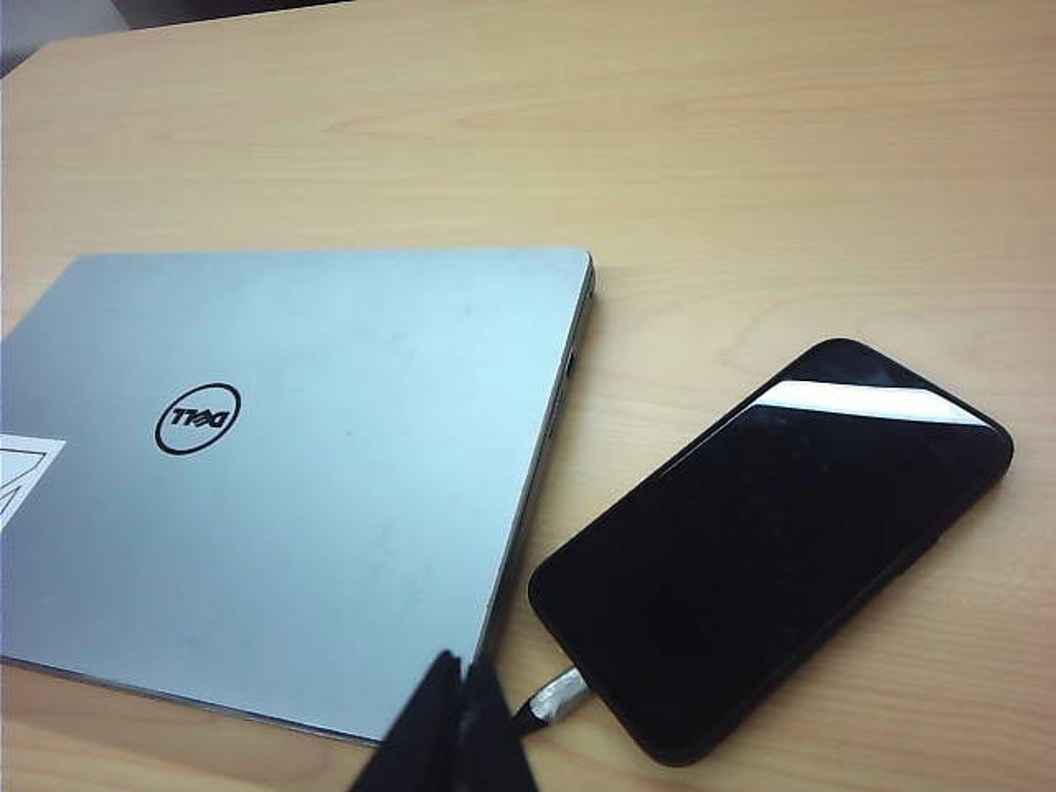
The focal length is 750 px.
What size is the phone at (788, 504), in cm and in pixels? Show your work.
Physical span ~ 16.3 cm
Edges: (592, 687), (924, 379)
Span in pixels = sqrt((924 - 592)**2 + (687 - 379)**2) = 453 px
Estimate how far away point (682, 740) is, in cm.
21.8
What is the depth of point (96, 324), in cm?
40.4
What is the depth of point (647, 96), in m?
0.471
